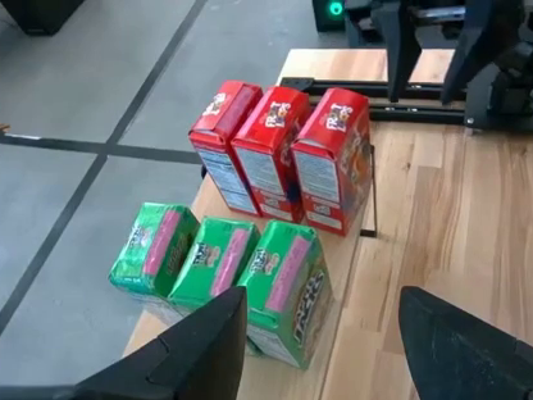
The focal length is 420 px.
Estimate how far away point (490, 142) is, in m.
0.628
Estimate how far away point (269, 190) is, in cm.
38.9
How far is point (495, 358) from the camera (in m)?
0.067
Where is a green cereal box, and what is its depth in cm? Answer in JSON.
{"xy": [144, 273], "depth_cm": 29.8}
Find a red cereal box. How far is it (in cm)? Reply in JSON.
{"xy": [264, 139], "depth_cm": 34.3}
